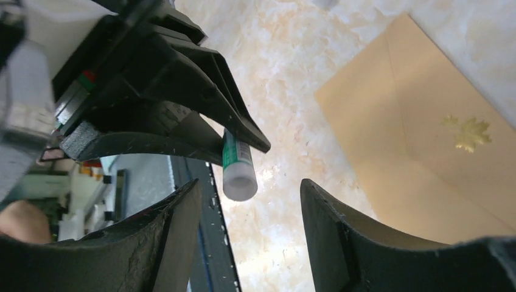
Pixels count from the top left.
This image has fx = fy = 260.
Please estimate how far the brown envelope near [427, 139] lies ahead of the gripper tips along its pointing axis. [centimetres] 5.5
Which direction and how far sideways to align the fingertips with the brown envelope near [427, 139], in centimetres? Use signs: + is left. -13.6
